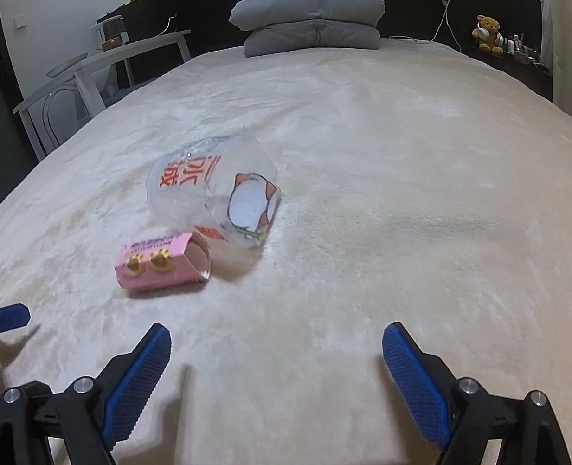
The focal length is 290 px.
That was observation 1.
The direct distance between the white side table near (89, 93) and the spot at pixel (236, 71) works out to 59 centimetres.
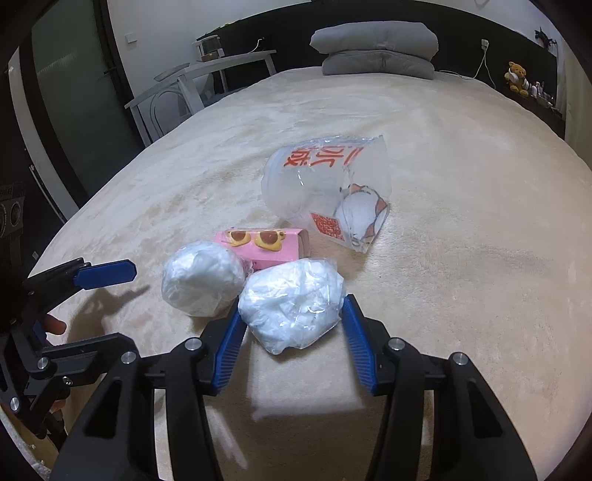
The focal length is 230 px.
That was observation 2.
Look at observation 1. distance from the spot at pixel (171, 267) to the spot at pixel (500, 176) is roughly 29 centimetres
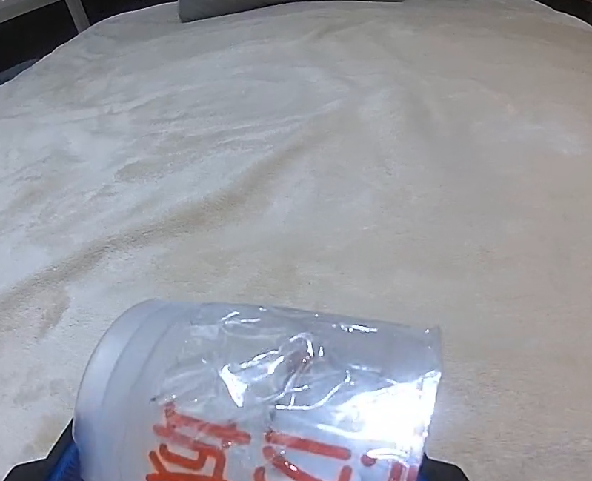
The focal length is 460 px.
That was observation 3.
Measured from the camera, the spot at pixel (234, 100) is 44 centimetres away.
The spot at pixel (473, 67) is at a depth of 49 centimetres.
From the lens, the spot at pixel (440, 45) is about 58 centimetres away.
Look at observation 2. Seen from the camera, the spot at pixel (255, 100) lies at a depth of 63 centimetres.
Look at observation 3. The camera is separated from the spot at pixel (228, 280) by 22 centimetres.
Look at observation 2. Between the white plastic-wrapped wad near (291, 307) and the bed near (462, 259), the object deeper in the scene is the bed.
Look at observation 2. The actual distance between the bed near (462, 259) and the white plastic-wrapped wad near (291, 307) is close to 12 centimetres.
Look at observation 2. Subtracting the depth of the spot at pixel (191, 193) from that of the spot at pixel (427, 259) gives -12 centimetres.
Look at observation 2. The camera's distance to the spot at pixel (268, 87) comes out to 83 centimetres.
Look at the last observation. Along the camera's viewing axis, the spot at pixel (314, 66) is 51 centimetres out.
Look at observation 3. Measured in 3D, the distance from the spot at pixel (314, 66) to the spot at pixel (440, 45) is 21 centimetres.
